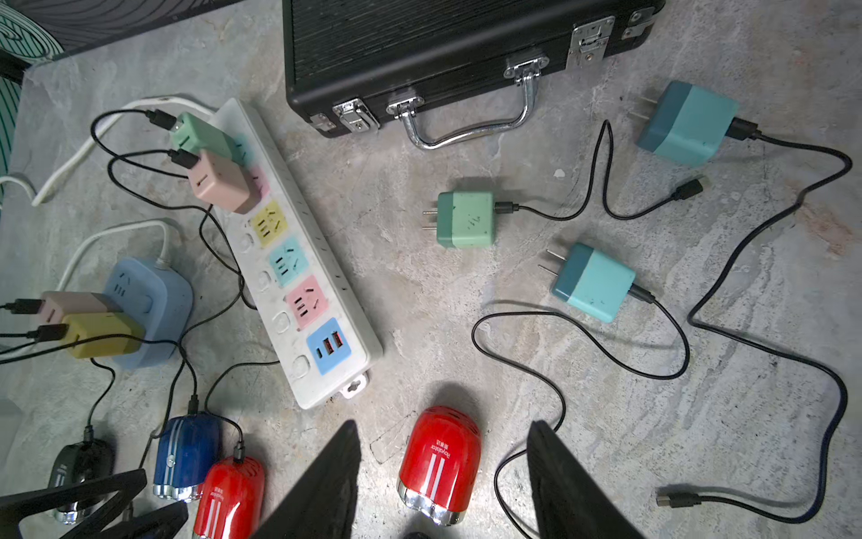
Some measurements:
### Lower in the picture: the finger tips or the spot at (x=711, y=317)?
the finger tips

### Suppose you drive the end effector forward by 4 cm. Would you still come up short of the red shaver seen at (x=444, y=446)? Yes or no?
yes

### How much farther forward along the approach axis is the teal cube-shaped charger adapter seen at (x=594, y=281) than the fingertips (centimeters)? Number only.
12.8

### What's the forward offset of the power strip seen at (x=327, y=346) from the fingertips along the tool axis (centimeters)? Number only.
14.0

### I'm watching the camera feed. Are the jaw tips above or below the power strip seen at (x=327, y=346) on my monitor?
below

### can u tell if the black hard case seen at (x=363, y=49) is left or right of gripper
left

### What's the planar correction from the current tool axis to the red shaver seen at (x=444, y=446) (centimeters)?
0.4 to the right and 12.4 down

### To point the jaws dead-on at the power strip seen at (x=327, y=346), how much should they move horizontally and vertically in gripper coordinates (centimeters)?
9.6 to the left and 8.5 down

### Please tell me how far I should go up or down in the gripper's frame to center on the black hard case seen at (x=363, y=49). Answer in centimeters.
12.5 up

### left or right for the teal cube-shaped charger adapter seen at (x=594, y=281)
right

